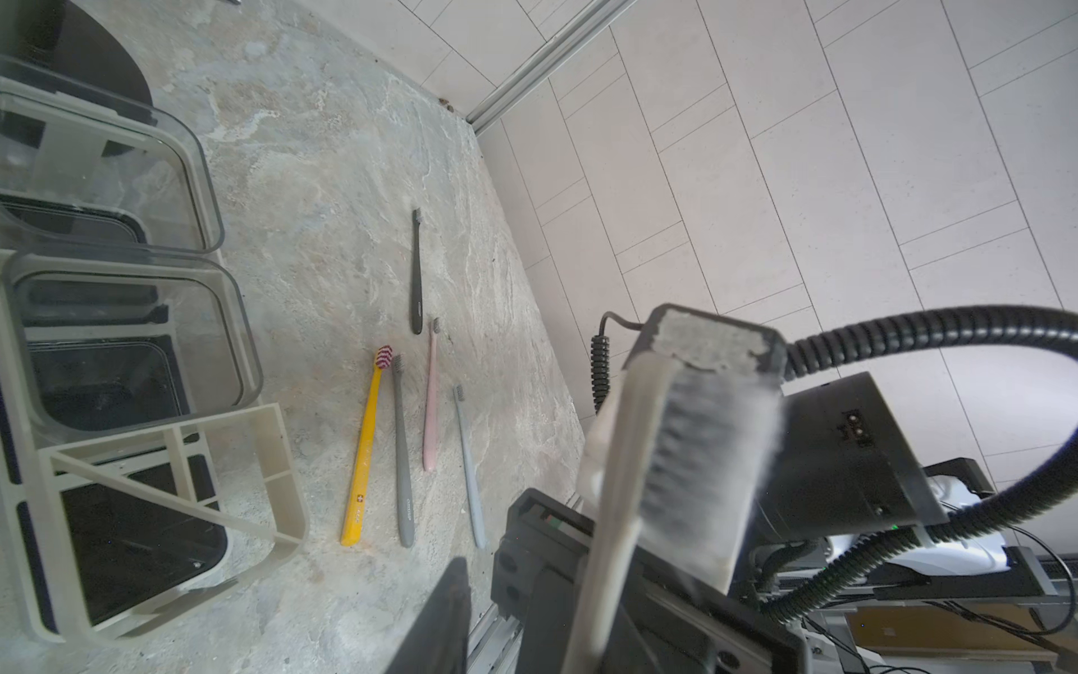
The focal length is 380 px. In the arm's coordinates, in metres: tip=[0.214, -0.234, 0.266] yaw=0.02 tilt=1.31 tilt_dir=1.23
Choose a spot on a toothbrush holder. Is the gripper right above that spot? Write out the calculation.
Toothbrush holder: pixel (283, 449)
Spot straight below the gripper: (169, 621)
Error right in the image ≈ -0.015 m (measured in the arm's xy plane; from this camera angle, the point appears right of the landing spot)
Error up in the image ≈ 0.063 m
Image right, in the arm's axes = (cos(yaw), sin(yaw)) = (cos(0.02), sin(0.02)) = (1.000, 0.020)
Image up, in the arm's axes = (-sin(yaw), cos(yaw)) = (-0.020, 1.000)
Move = error right × image right + error up × image up = -0.015 × (1.000, 0.020) + 0.063 × (-0.020, 1.000) = (-0.016, 0.063) m
Goal = tip + move = (0.214, -0.234) + (-0.016, 0.063) = (0.198, -0.171) m
Distance to move = √((-0.016)² + 0.063²) = 0.065 m
Lined up (within 0.02 m)? 0.065 ≥ 0.02, so no
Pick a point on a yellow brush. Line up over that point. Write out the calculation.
Yellow brush: pixel (365, 449)
Spot straight below the gripper: (169, 621)
Error right in the image ≈ 0.087 m
Error up in the image ≈ 0.128 m
Image right, in the arm's axes = (cos(yaw), sin(yaw)) = (cos(0.02), sin(0.02)) = (1.000, 0.020)
Image up, in the arm's axes = (-sin(yaw), cos(yaw)) = (-0.020, 1.000)
Move = error right × image right + error up × image up = 0.087 × (1.000, 0.020) + 0.128 × (-0.020, 1.000) = (0.084, 0.130) m
Goal = tip + move = (0.214, -0.234) + (0.084, 0.130) = (0.298, -0.104) m
Distance to move = √(0.084² + 0.130²) = 0.155 m
Lined up already (within 0.02 m)? 0.155 ≥ 0.02, so no
